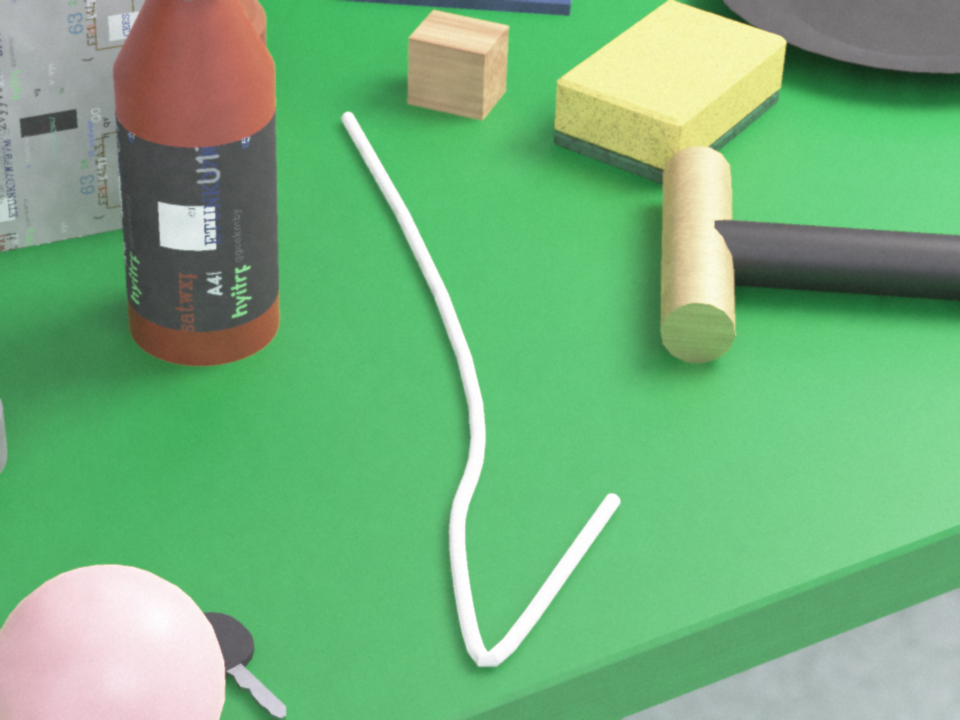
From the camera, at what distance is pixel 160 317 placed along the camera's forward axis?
846mm

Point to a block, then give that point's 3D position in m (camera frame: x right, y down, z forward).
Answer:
(457,65), at (-0.009, -0.123, 0.993)

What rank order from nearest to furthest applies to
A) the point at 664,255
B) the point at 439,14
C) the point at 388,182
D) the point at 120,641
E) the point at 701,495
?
the point at 120,641, the point at 701,495, the point at 664,255, the point at 388,182, the point at 439,14

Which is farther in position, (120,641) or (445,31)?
(445,31)

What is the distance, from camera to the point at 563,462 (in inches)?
32.14

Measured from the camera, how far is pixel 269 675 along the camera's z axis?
2.382ft

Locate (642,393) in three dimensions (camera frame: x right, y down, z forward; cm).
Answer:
(5.8, 1.2, 85.0)

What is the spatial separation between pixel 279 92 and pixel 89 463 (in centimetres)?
26.2

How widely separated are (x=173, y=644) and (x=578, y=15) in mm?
509

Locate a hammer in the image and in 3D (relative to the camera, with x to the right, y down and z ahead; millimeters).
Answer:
(773, 258), at (110, -38, 890)

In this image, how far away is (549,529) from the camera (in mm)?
787

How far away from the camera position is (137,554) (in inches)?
30.30

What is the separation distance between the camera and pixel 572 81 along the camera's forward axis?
97.0cm

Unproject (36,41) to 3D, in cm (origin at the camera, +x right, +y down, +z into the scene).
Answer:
(-16.1, -11.6, 86.5)

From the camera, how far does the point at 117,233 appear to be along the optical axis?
36.36 inches

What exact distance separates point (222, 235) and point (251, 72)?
0.196 ft

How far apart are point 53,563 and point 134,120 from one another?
0.501 ft

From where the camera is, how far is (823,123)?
101.2 centimetres

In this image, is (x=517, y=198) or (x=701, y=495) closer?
(x=701, y=495)
